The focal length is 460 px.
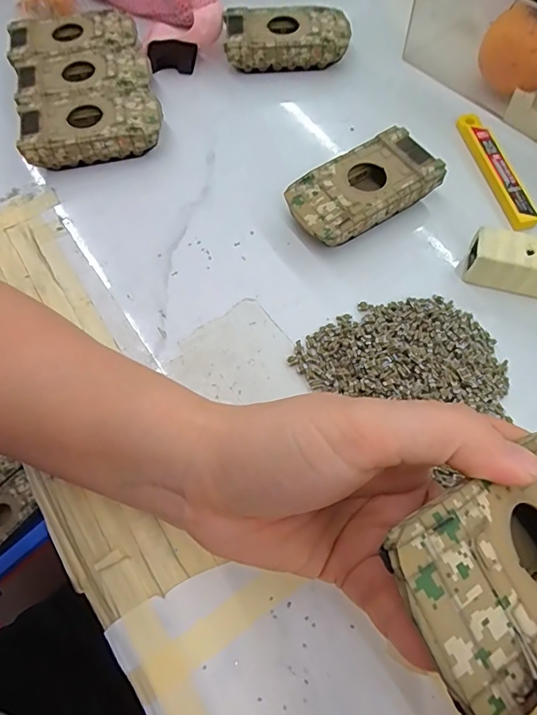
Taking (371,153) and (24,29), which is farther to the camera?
(24,29)

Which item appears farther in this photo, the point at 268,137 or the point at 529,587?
the point at 268,137

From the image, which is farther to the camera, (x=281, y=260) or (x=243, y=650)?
(x=281, y=260)

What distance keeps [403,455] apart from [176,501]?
8.3cm

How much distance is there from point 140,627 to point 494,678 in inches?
6.22

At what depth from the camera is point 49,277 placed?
293 mm

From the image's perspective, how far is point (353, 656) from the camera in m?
0.20

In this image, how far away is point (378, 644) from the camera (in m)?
0.21

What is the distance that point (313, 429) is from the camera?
0.459ft

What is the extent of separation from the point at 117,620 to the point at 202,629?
0.134 feet

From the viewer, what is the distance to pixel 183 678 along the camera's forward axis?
20.0cm

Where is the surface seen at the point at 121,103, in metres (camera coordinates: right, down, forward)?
(-0.104, -0.181, 0.331)

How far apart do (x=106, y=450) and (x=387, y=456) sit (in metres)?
0.10

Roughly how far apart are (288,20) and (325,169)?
6.54 inches

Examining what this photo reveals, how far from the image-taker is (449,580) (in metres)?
0.12

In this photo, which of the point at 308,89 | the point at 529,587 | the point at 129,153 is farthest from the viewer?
the point at 308,89

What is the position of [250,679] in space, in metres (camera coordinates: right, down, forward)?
(-0.008, 0.142, 0.201)

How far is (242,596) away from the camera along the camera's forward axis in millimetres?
214

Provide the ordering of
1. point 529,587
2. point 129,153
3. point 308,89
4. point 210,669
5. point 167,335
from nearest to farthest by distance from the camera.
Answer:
point 529,587, point 210,669, point 167,335, point 129,153, point 308,89

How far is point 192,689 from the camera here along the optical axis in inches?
7.80

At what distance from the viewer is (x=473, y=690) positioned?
0.347ft

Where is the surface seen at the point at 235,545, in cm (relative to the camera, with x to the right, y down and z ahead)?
(-1.2, 6.7, 16.3)
